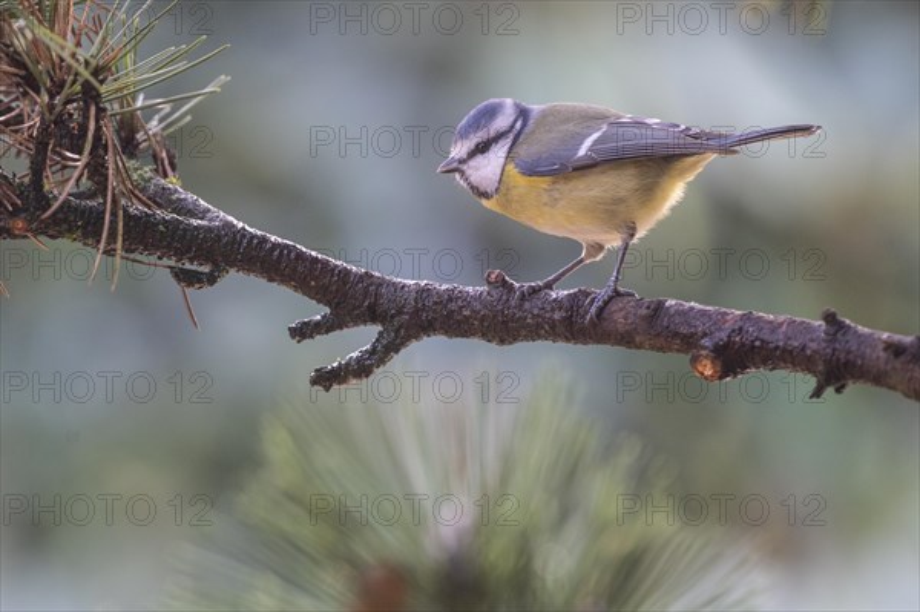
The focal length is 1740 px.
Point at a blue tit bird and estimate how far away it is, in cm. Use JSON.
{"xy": [584, 172], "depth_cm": 50.0}
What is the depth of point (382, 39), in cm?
60.4
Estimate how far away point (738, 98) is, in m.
0.516
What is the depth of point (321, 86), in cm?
60.3
